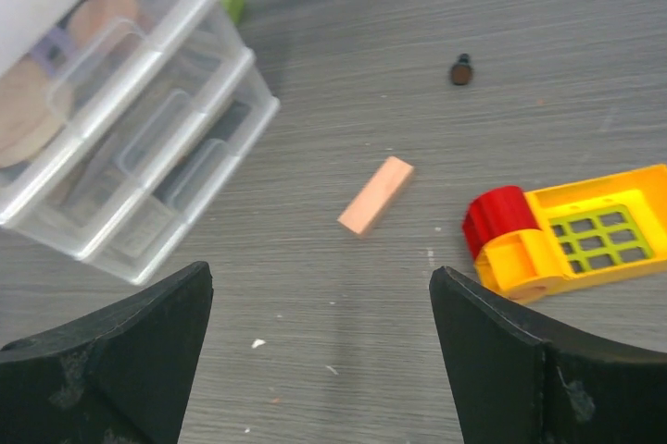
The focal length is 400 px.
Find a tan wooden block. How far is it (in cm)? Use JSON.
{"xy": [383, 189], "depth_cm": 33.3}
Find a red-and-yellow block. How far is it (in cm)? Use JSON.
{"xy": [617, 227], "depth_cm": 28.4}
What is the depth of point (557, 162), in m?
0.318
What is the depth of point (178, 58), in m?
0.304
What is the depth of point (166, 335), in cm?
10.7
